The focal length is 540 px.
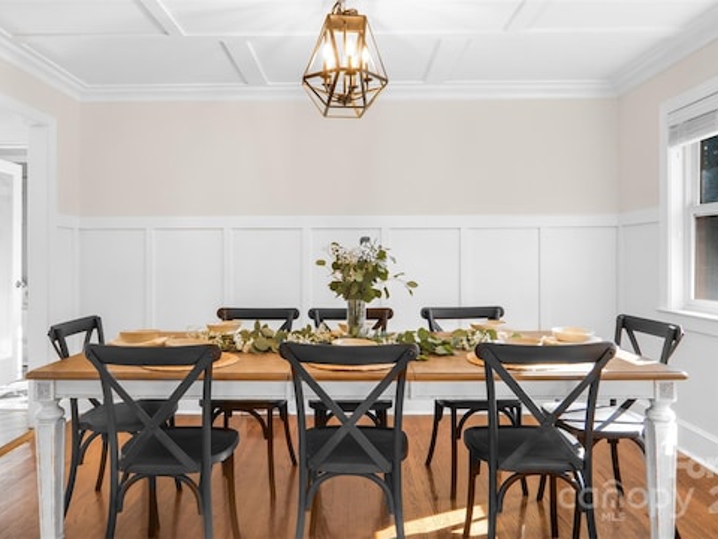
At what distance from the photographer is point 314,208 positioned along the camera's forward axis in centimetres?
417

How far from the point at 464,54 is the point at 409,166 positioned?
94cm

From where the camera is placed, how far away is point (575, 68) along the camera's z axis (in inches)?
150

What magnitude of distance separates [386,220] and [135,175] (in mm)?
1985

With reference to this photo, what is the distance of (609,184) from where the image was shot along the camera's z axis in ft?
13.7

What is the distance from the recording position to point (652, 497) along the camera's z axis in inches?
80.1

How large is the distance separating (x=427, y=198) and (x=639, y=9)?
180 cm

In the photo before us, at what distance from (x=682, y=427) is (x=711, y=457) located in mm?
300

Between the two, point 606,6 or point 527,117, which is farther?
point 527,117

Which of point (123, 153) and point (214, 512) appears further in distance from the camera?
point (123, 153)

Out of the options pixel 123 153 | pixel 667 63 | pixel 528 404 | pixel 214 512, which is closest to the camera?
pixel 528 404

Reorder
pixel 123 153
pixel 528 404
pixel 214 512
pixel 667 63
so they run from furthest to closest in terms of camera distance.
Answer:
pixel 123 153 → pixel 667 63 → pixel 214 512 → pixel 528 404

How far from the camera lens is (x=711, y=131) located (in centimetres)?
308

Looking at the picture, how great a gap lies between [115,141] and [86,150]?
0.25m

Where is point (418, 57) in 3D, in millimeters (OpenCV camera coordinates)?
(386, -1391, 3563)

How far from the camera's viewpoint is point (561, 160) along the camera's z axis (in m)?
4.19

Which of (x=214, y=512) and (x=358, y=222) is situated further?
(x=358, y=222)

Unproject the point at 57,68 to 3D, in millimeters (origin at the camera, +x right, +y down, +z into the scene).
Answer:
(-2084, -1391, 3677)

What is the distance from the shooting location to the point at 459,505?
8.49 feet

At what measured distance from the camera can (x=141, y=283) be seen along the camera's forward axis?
4.17 meters

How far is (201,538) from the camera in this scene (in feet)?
7.46

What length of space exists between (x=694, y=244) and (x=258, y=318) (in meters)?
2.73

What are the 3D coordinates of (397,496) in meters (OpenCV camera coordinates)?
(0.14, 0.81, 1.93)
